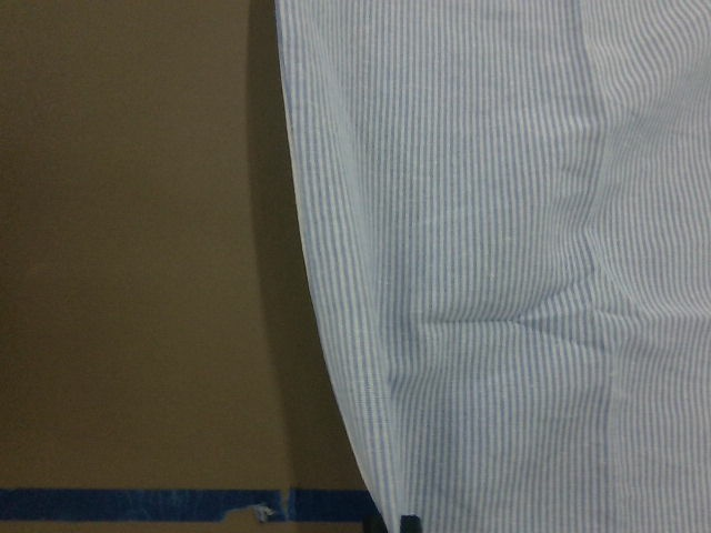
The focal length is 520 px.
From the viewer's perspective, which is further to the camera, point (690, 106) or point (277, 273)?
point (690, 106)

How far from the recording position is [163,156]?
0.189m

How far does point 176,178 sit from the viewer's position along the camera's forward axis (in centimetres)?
18.8

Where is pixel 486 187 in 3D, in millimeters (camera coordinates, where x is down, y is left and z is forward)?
(-31, -49, 195)

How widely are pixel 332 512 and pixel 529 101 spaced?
0.169m

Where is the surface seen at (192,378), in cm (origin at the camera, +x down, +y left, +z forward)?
(3.7, 5.5, 17.6)

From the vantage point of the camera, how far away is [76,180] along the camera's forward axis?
0.185m

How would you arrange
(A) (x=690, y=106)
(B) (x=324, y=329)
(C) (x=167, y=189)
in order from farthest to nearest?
1. (A) (x=690, y=106)
2. (C) (x=167, y=189)
3. (B) (x=324, y=329)

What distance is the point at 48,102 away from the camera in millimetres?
189

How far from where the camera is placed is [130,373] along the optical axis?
17.4 centimetres

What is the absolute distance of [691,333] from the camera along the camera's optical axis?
7.60 inches

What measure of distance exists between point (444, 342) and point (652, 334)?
0.078 m

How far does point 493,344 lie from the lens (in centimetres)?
18.5

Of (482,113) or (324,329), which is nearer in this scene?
(324,329)

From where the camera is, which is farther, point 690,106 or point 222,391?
point 690,106

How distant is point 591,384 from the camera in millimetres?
182

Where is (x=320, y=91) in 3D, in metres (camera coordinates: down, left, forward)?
(-0.065, 0.013, 0.188)

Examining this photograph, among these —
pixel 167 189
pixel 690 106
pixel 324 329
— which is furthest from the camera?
pixel 690 106

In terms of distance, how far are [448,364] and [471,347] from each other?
0.011 m

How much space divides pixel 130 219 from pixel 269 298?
57 millimetres

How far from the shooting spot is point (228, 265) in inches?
7.24

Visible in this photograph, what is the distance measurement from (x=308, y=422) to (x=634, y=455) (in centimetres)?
11.6

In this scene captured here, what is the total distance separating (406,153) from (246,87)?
66 mm
